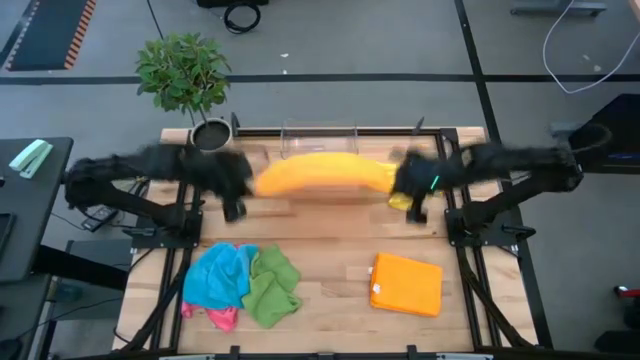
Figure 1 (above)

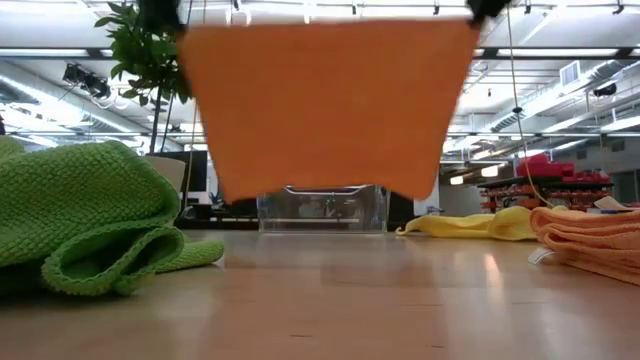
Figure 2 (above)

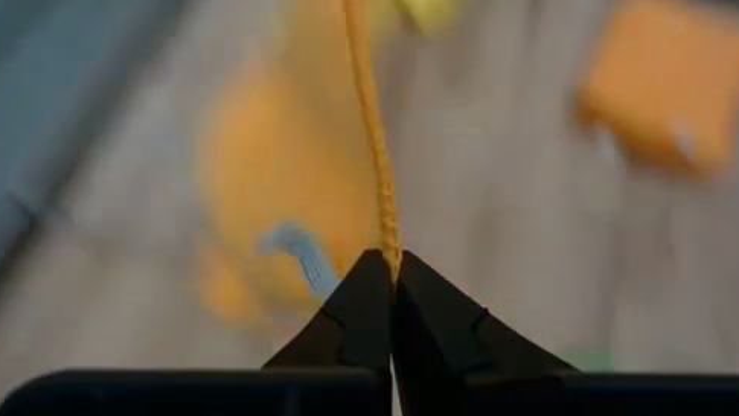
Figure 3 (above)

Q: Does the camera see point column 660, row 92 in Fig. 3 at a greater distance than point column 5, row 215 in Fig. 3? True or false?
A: true
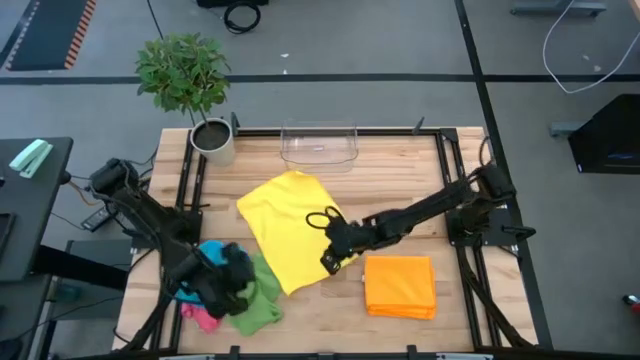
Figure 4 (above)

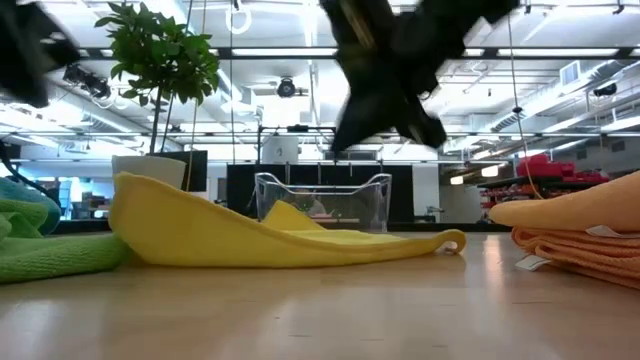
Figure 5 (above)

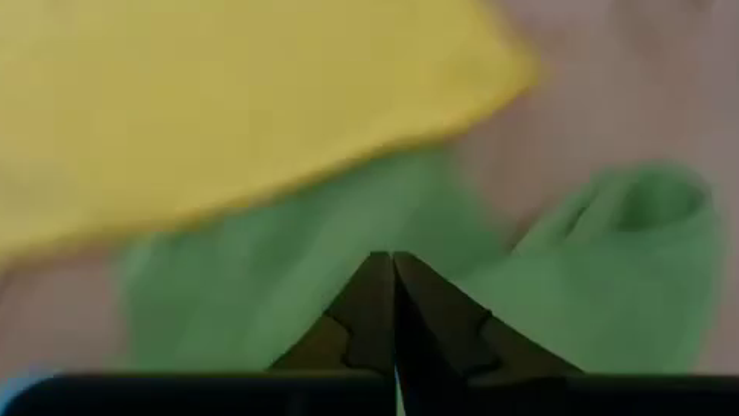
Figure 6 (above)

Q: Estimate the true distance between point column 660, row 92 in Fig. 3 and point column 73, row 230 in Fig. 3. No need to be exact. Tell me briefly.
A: Looks like 58 cm.
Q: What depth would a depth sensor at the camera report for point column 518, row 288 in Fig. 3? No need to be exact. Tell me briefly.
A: Approximately 45 cm.
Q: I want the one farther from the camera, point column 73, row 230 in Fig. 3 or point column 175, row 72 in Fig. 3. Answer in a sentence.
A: I'd go with point column 175, row 72 in Fig. 3.
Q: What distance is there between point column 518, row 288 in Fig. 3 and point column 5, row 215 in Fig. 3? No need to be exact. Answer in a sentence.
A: They're about 47 cm apart.
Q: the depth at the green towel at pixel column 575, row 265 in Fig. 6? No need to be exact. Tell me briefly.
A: About 21 cm from the camera.
